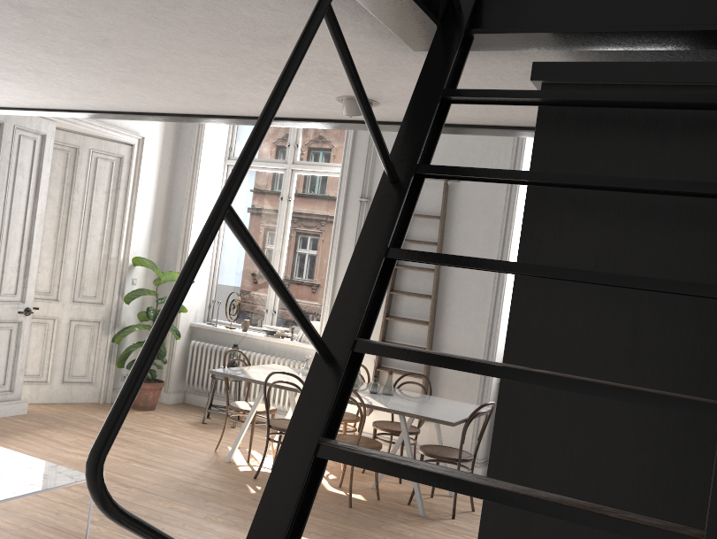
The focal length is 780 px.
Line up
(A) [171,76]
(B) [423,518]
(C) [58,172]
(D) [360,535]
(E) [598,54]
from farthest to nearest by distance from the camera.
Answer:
(C) [58,172]
(B) [423,518]
(D) [360,535]
(A) [171,76]
(E) [598,54]

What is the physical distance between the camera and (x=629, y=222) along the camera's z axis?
6.46 feet

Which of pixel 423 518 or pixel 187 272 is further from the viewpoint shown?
pixel 423 518

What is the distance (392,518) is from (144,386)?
3.56 m

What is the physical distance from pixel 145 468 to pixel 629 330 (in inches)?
198

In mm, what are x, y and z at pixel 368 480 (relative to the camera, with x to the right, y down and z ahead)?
(84, 1830, 6788)

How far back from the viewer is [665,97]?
1.81 meters

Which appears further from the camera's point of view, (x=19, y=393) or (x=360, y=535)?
(x=19, y=393)

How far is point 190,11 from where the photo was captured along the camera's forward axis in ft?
7.61

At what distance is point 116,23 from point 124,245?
6142 mm

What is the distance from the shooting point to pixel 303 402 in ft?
5.47

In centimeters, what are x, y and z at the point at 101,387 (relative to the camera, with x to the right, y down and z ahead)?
(-278, 127, 836)

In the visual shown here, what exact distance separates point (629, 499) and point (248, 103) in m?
2.39

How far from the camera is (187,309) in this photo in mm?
8978

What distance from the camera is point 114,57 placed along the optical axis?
3018mm

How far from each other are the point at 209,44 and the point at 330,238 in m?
6.07

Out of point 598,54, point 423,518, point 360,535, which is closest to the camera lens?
point 598,54

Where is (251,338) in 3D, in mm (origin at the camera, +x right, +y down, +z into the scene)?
(-1204, 776, 8767)

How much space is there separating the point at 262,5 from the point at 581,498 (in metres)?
1.56

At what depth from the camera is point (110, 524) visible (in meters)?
4.82

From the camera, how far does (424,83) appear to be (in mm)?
2054

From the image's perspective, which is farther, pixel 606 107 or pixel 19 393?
pixel 19 393

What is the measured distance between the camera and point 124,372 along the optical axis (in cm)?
865
